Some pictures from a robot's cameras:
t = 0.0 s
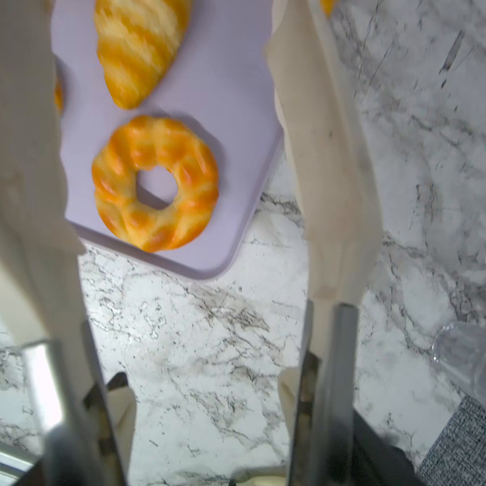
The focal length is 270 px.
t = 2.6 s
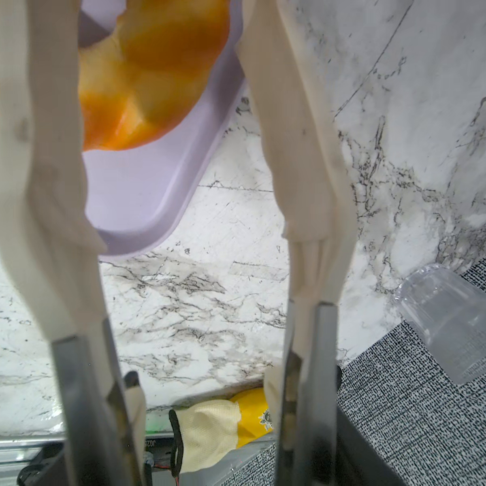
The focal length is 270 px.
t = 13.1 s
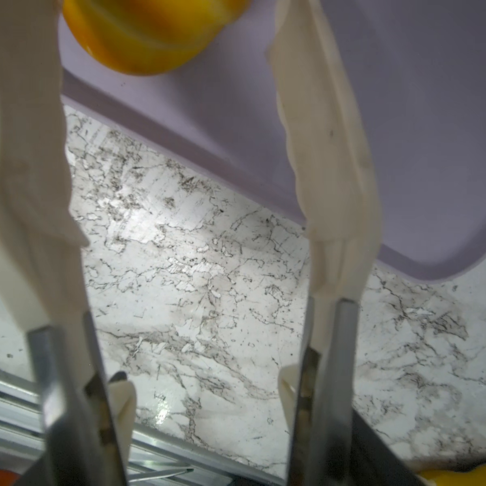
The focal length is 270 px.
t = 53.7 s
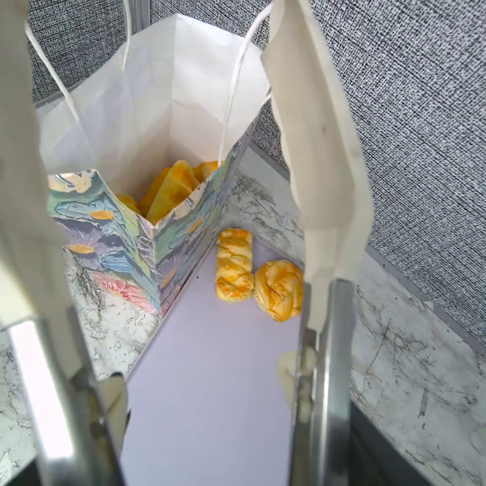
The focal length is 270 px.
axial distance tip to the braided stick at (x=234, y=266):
28.1 centimetres
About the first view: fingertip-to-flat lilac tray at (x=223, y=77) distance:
23.6 centimetres
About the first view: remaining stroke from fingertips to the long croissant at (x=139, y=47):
17.3 centimetres
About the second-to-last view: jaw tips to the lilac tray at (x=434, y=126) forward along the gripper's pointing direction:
8.2 centimetres
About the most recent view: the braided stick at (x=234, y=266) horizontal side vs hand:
right
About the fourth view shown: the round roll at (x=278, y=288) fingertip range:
33.2 centimetres
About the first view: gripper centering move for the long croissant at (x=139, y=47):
left 5.7 centimetres / up 11.2 centimetres
